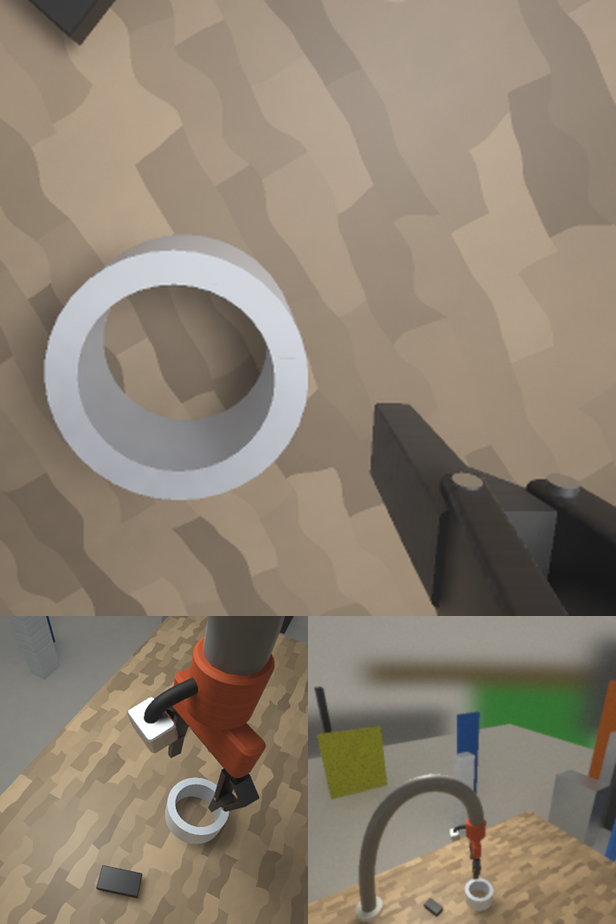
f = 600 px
Pixel (x=153, y=185) lies at roughly 25.1 cm from the camera.
Pixel (x=527, y=97) is at a depth of 26.3 cm.
The camera's distance to pixel (x=569, y=202) comes out to 27.7 cm.
Pixel (x=411, y=179) sits 26.5 cm from the camera.
Pixel (x=381, y=284) sits 27.5 cm from the camera.
Along the camera's viewing axis, pixel (x=489, y=468) is 30.4 cm out.
The direct distance between pixel (x=411, y=179) and pixel (x=609, y=335) works out to 11.6 cm.
The estimated depth of pixel (x=609, y=335) from the camera is 29.4 cm.
